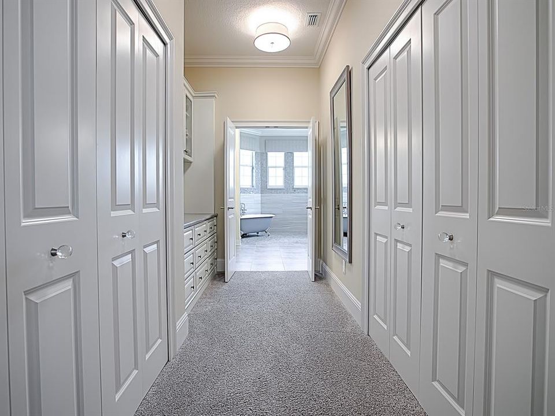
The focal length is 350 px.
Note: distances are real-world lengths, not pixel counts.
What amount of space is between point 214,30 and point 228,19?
0.30 meters

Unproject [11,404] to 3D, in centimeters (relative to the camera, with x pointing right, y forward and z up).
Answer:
(-64, 85, -47)

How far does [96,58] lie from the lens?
1259 millimetres

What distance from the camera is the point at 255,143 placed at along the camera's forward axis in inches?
372

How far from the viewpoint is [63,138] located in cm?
106

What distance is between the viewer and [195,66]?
4.75m

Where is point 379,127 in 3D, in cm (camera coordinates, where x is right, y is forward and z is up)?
(68, 236, 54)

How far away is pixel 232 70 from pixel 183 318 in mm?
3516

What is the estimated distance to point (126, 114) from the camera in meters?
1.55

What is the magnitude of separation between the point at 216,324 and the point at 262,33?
297cm

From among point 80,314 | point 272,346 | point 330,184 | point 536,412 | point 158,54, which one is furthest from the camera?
point 330,184

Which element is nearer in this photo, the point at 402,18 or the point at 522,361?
the point at 522,361

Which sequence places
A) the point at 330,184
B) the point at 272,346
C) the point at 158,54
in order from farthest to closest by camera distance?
the point at 330,184, the point at 272,346, the point at 158,54

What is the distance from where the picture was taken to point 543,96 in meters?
0.95

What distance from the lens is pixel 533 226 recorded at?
3.20 feet

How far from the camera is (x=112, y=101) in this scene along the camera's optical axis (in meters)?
1.42

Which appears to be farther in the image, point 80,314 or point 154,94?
point 154,94

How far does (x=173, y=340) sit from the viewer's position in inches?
87.3

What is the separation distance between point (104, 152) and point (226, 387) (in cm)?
133

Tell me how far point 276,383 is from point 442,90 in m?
1.67

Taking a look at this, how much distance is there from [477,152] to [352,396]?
1311 mm

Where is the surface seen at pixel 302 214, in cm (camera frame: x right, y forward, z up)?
(70, 974, -17)

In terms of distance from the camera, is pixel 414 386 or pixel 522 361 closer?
pixel 522 361
